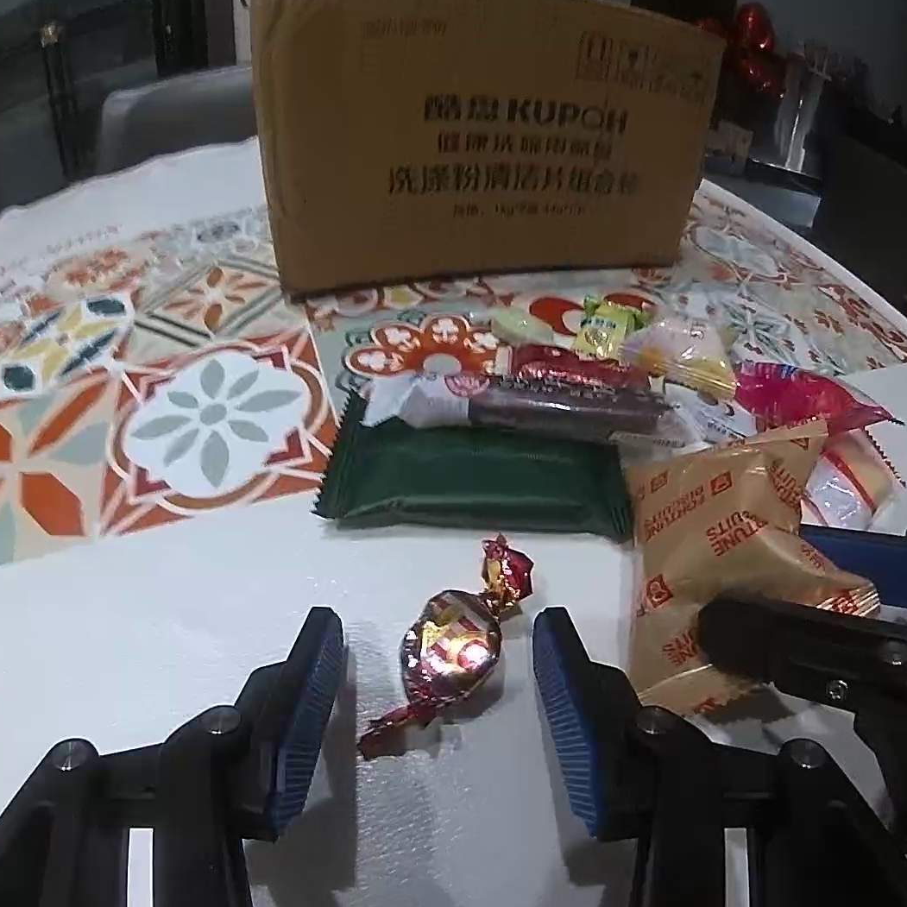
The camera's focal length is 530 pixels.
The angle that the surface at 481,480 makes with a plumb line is 81 degrees.
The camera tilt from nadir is 44 degrees.
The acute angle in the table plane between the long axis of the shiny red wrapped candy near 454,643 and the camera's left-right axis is 56 degrees.
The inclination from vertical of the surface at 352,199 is 1 degree.
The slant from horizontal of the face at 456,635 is 12 degrees.
